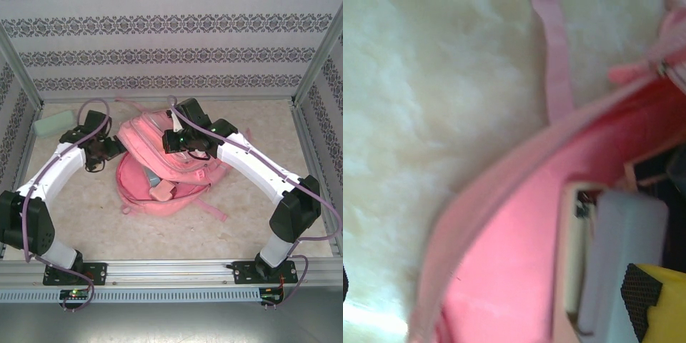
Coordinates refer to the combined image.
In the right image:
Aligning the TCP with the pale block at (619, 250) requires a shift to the right.
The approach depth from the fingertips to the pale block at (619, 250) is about 5.7 cm.
